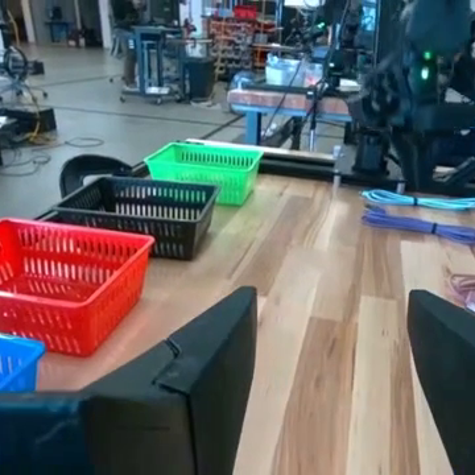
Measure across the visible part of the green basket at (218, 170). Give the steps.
Actual size: about 15.2 cm
Opposite edges: (146, 165), (253, 179)
Apparent size = sqrt((253 - 146)^2 + (179 - 165)^2) = 108 px
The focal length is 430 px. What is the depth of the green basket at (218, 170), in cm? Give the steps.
Distance = focal length * actual size / apparent size = 430 * 15.2 / 108 = 60.5 cm
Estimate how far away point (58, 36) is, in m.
4.988
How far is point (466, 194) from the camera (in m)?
0.729
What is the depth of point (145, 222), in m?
0.440
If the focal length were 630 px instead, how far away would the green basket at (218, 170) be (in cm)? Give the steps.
Distance = focal length * actual size / apparent size = 630 * 15.2 / 108 = 88.7 cm
